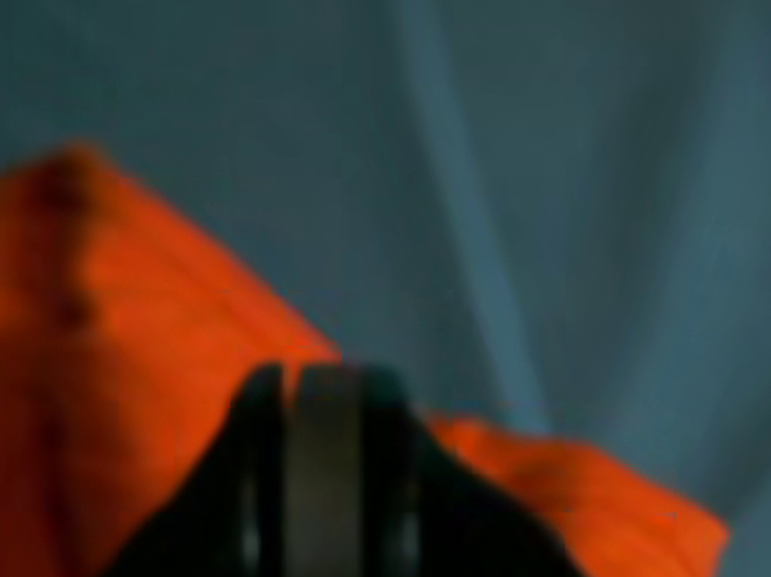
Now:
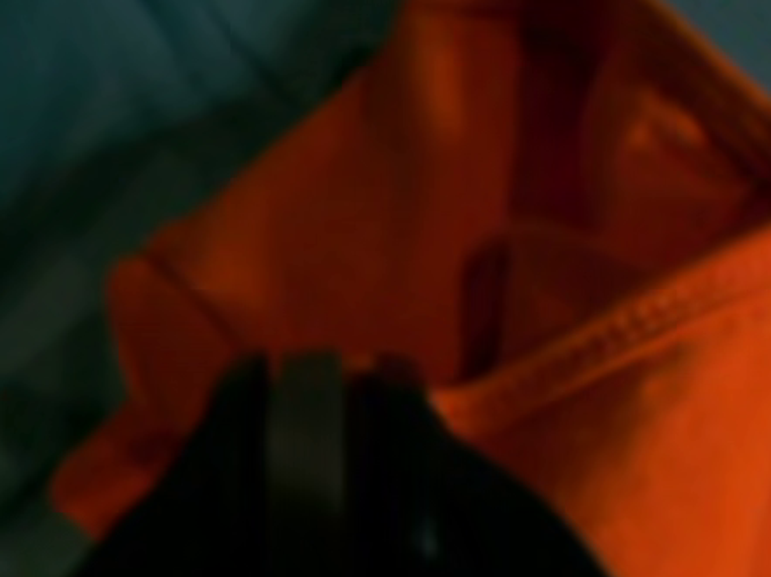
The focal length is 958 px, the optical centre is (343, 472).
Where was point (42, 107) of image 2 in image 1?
out of view
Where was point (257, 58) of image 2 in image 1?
out of view
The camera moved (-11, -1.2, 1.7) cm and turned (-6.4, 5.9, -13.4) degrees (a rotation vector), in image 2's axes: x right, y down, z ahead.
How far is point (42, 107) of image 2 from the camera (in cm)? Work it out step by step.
In image 1: out of view, so can't triangulate
Depth ~ 23.3 cm
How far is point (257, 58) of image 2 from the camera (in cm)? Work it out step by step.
In image 1: out of view, so can't triangulate
Depth ~ 23.1 cm
